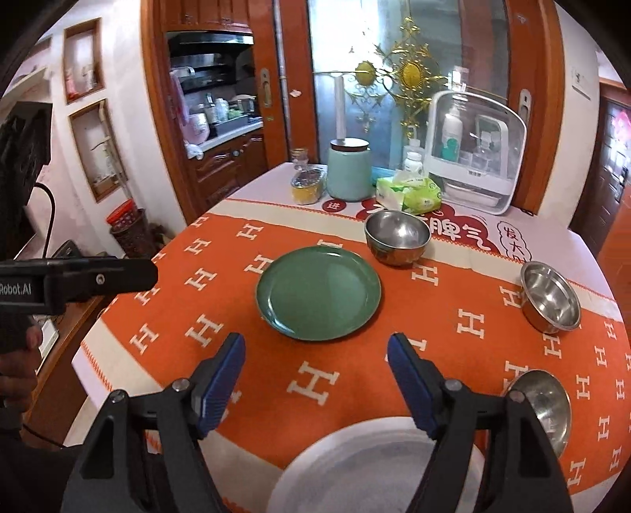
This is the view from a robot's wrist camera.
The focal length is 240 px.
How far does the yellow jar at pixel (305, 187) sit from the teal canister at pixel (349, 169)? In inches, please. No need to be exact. About 4 inches apart.
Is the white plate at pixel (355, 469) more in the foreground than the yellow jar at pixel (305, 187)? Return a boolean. True
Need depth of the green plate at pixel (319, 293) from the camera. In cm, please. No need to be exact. 35 centimeters.
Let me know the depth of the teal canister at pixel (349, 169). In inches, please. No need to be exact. Roughly 20 inches.
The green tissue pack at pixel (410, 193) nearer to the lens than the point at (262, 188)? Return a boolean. True
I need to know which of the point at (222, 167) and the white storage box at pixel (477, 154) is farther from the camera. The point at (222, 167), I'd say.
